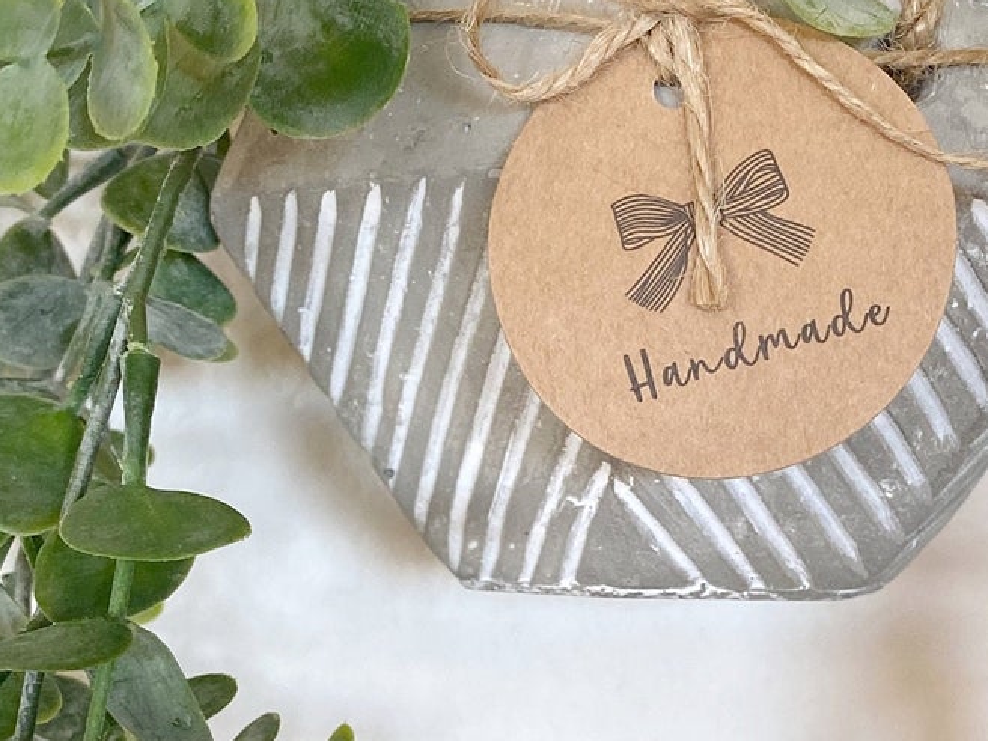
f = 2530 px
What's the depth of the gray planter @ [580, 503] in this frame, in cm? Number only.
34.4
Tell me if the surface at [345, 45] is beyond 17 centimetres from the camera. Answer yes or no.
Yes
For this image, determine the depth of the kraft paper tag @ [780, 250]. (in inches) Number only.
12.6
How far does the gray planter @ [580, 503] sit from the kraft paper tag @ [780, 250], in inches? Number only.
1.8
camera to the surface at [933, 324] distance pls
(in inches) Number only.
12.6
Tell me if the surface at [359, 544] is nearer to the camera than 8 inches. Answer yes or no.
No
